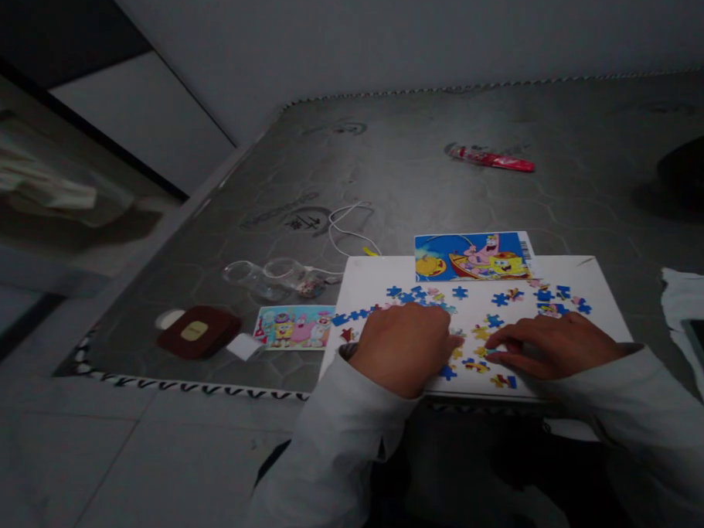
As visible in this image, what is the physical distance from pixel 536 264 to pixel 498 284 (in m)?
0.07

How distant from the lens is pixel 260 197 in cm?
75.3

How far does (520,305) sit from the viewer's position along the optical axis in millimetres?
257

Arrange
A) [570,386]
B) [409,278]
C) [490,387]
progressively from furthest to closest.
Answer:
1. [409,278]
2. [490,387]
3. [570,386]

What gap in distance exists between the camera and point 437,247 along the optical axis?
0.34 meters

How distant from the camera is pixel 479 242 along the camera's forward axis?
0.32 m

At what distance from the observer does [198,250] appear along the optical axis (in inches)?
26.58

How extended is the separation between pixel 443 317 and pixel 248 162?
3.127 feet

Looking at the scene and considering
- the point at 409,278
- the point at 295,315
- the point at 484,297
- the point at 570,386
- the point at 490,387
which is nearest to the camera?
the point at 570,386

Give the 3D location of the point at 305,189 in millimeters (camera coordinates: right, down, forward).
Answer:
(-124, -277, 731)

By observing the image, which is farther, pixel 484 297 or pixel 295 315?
pixel 295 315

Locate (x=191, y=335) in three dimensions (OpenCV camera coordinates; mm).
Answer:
(-279, 170, 484)

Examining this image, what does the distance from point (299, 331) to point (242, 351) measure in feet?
0.32

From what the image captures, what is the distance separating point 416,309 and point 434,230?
371 mm

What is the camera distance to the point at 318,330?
0.43 meters

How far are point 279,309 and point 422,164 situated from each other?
640 mm

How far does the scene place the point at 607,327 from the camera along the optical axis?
0.22 m

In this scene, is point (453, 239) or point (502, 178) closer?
point (453, 239)

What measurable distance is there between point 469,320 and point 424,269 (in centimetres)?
10.6

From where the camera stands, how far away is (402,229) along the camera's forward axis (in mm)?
547

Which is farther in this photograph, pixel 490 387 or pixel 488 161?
pixel 488 161

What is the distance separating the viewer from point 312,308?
453 mm

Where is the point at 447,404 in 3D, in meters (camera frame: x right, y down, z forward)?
(0.138, 0.271, 0.320)
